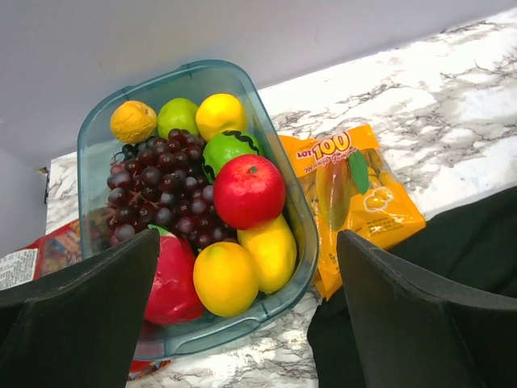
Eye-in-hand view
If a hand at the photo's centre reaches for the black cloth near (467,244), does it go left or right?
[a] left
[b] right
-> [b]
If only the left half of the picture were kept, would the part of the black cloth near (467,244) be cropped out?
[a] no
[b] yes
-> [b]
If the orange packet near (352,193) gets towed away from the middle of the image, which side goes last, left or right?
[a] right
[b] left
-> [b]
